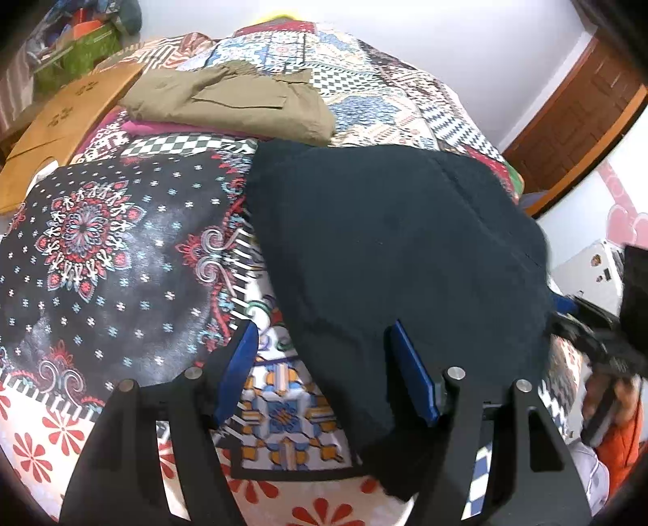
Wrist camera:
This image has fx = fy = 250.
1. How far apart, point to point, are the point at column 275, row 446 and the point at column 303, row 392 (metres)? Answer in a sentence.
The vector from the point at column 275, row 446 to the point at column 303, row 392 has a length of 0.036 m.
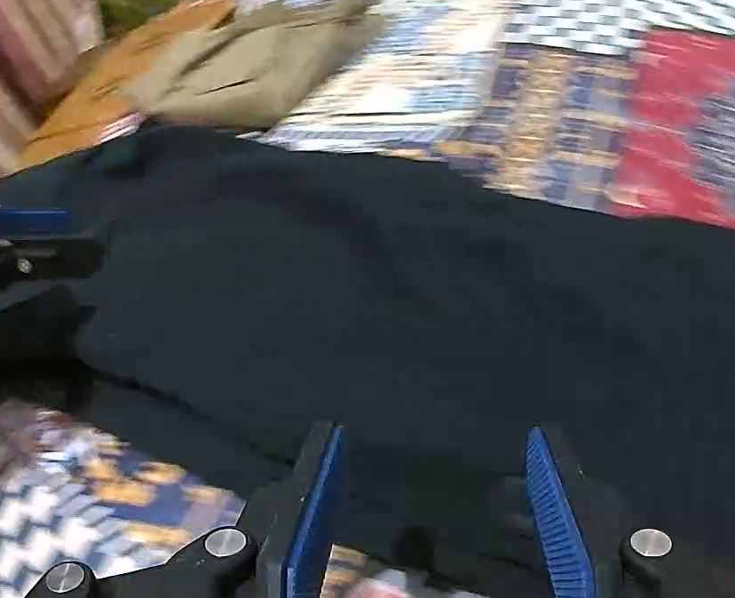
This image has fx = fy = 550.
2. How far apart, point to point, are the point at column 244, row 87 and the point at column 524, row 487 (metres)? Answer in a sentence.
The vector from the point at column 244, row 87 to the point at column 524, row 487 has a length of 0.413 m.
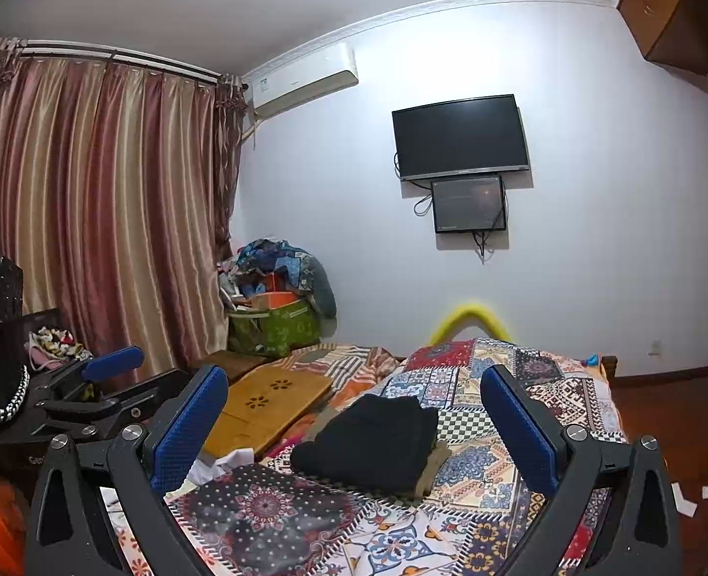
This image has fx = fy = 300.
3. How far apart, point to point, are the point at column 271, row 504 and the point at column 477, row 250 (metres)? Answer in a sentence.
The vector from the point at column 271, row 504 to the point at column 477, row 250 has a length of 1.532 m.
